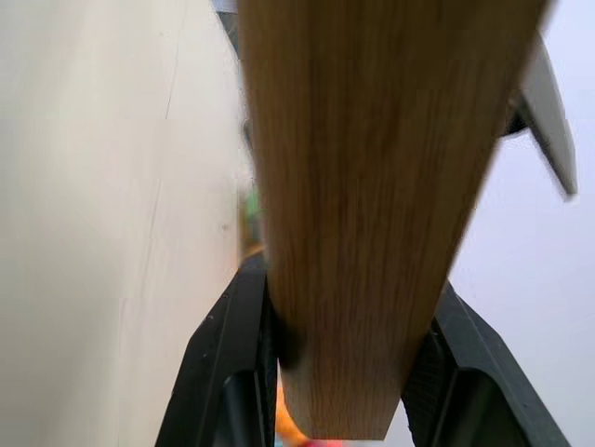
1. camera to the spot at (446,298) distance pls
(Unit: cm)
7.1
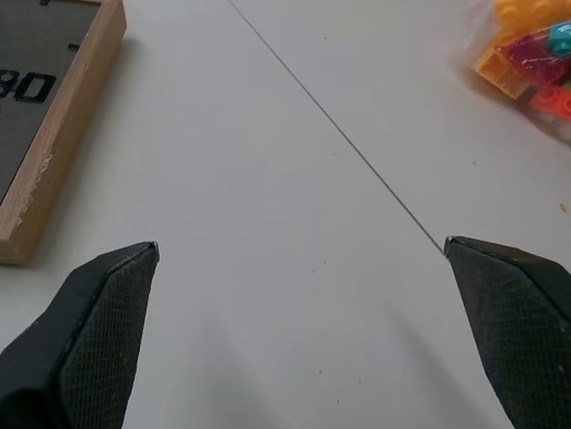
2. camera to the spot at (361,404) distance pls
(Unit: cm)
14.9
